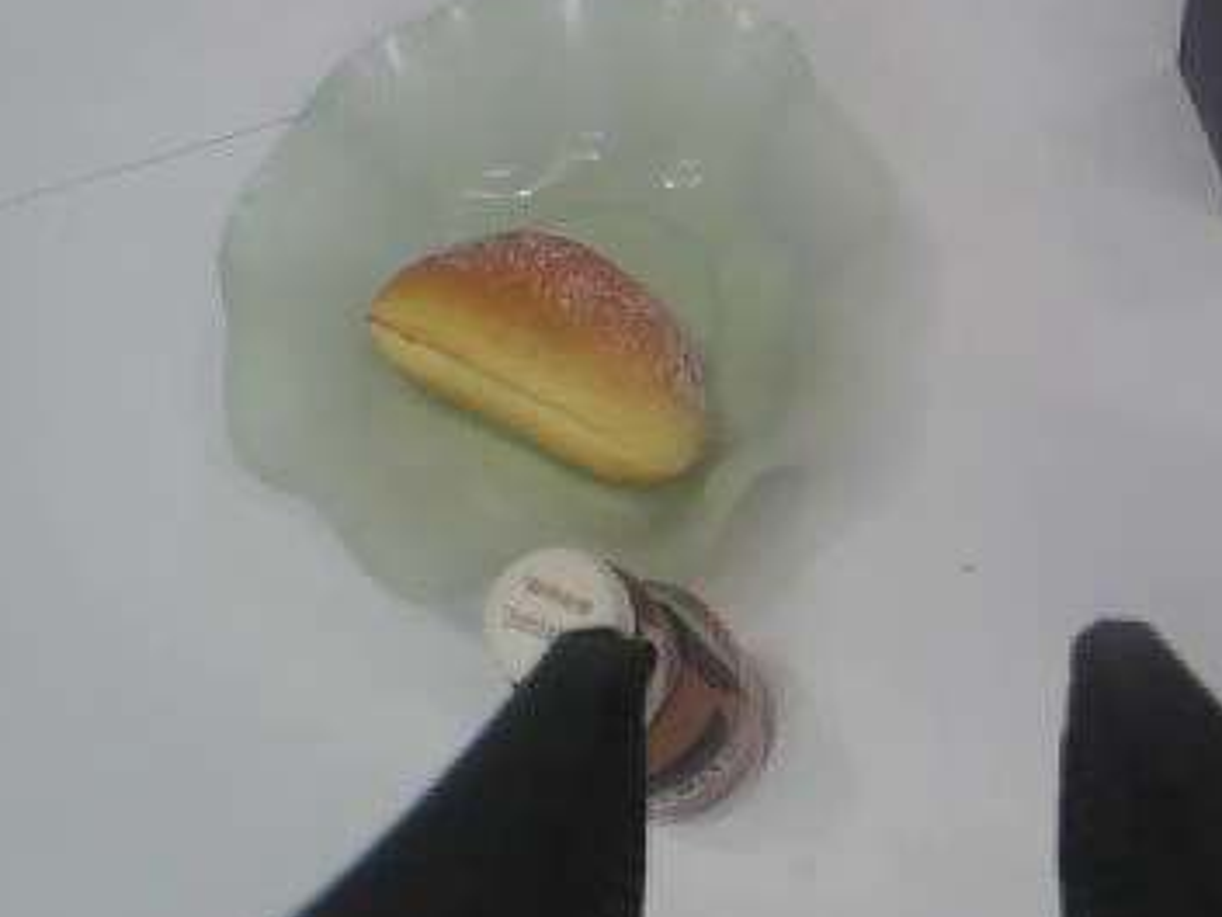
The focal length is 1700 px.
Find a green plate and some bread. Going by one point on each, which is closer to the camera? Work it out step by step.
Green plate: pixel (650, 126), depth ≈ 59.5 cm
Bread: pixel (525, 328), depth ≈ 51.9 cm
Depths: 51.9 < 59.5
Closer to the camera: bread
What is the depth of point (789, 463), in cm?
56.0
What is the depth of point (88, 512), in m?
0.58
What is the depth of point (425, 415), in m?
0.56
